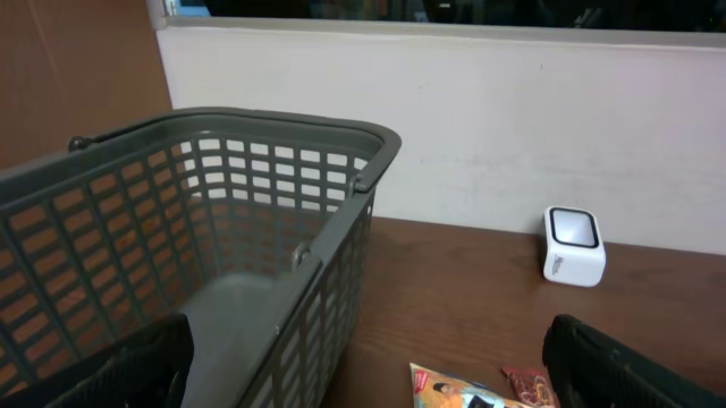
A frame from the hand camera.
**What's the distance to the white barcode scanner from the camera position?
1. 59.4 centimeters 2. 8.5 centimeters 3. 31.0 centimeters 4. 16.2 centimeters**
1

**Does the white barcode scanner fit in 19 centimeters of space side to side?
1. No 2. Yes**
2

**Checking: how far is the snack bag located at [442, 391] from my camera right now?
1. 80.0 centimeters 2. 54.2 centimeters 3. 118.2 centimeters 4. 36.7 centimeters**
4

